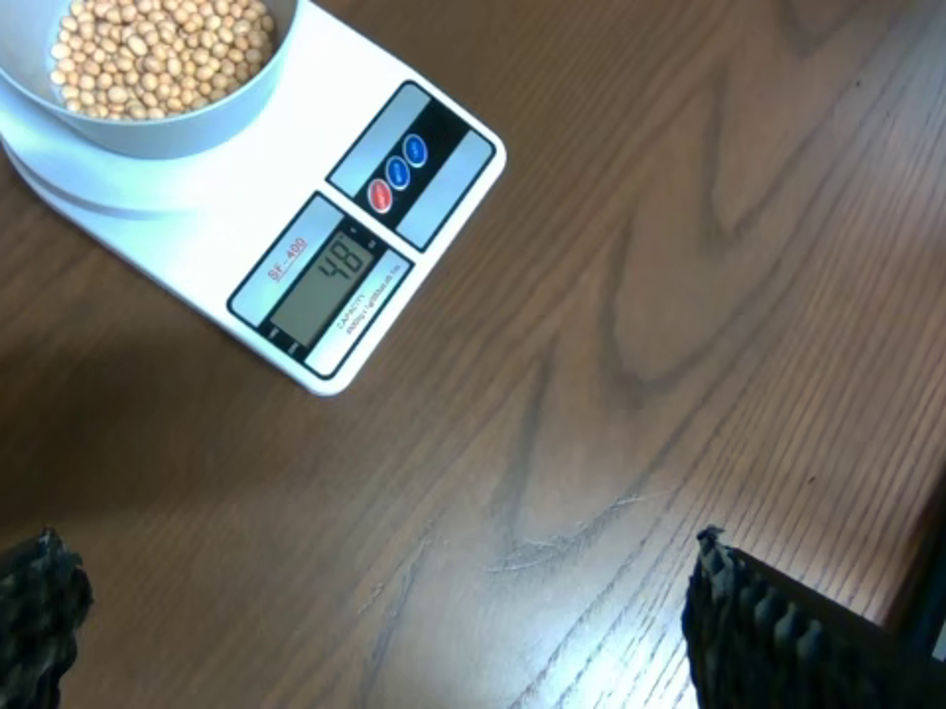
fingertip distance (the scale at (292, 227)) - 21 cm.
the bowl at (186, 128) left/right from fingers - Left: 7 cm.
Image up/down needed from the gripper's centerline for the bowl - Up.
forward gap from the gripper tips along the gripper's pointing direction to the bowl - 17 cm.
lateral correction for the display at (339, 264) - Left: 2 cm.
the display at (339, 264) forward offset from the jaw tips along the gripper's pointing direction - 20 cm.
